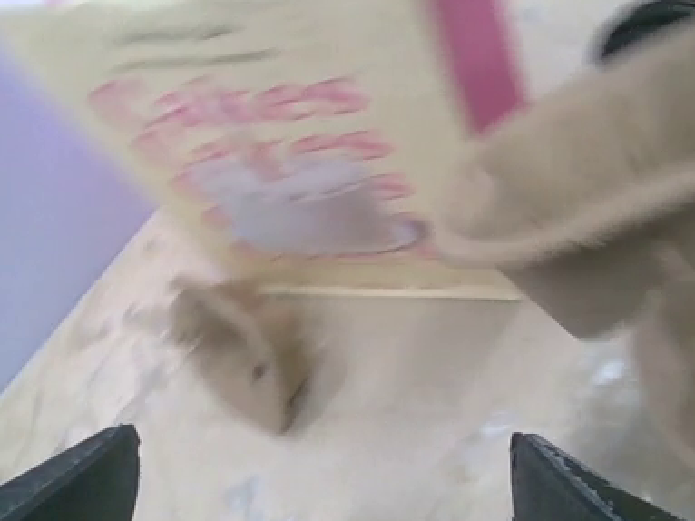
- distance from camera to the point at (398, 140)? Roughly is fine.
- The point at (398, 140) lies at roughly 33 cm from the camera.
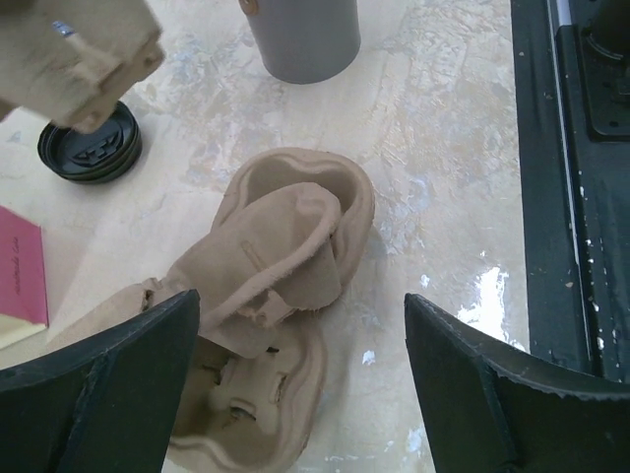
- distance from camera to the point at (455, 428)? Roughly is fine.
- The point at (455, 428) lies at roughly 10 cm from the camera.
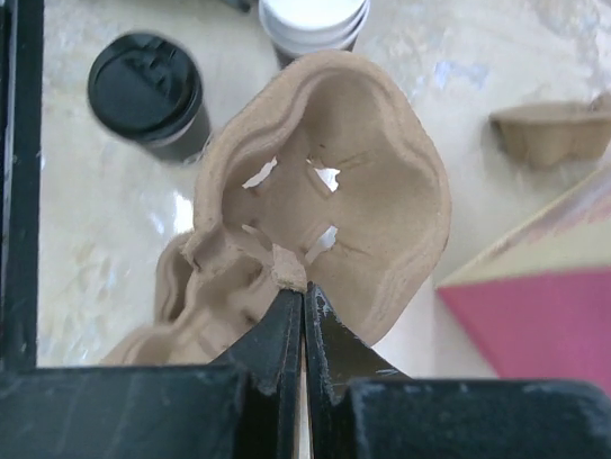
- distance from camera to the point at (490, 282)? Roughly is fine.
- The point at (490, 282) lies at roughly 28 cm from the camera.
